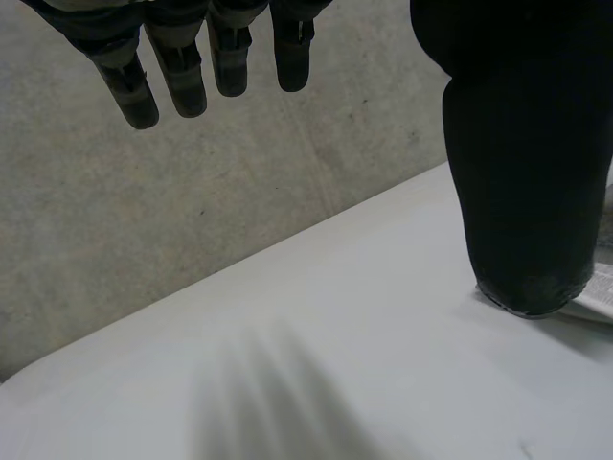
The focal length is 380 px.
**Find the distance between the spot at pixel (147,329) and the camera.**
Around 0.490 m

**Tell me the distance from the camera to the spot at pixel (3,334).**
Around 0.534 m

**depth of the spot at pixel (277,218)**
Around 0.654 m

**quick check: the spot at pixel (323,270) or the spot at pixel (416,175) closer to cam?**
The spot at pixel (323,270)

